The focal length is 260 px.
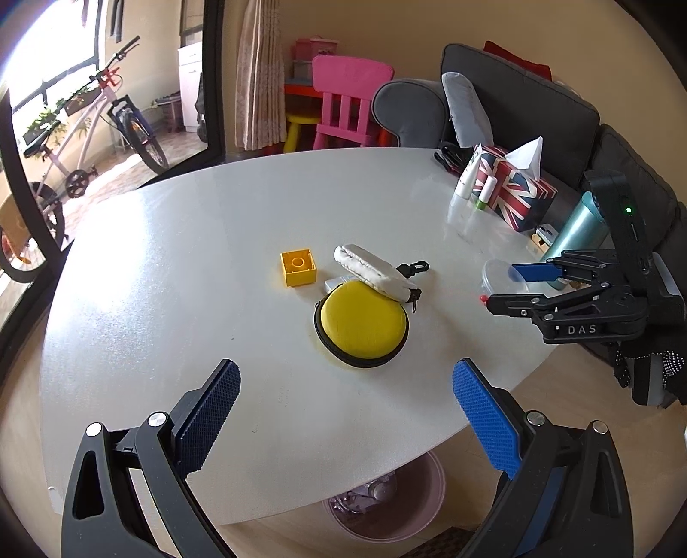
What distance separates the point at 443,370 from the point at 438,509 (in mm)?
309

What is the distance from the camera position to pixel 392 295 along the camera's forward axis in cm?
22.0

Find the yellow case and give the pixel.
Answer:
(362,328)

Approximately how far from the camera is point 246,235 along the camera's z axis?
314 mm

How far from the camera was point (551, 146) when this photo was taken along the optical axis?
0.77m

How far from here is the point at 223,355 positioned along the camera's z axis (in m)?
0.21

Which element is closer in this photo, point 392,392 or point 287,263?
point 392,392

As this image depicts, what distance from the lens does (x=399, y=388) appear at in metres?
0.22

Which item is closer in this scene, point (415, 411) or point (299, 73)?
point (415, 411)

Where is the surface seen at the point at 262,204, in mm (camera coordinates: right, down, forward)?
(-124, -126, 358)

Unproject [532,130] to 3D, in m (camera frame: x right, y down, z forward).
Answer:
(0.800, -0.694, 0.768)

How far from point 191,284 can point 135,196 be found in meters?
0.30

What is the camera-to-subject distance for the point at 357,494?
0.47 metres

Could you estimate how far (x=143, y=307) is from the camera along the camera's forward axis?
0.23 meters

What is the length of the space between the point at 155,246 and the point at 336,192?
0.28m

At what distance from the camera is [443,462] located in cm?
54.8

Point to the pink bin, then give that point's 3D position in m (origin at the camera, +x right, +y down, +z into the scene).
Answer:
(387, 507), at (0.094, 0.497, 0.450)

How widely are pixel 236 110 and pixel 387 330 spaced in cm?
143.3

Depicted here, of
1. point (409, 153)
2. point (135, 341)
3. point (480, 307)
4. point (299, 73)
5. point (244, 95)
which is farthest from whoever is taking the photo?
point (299, 73)
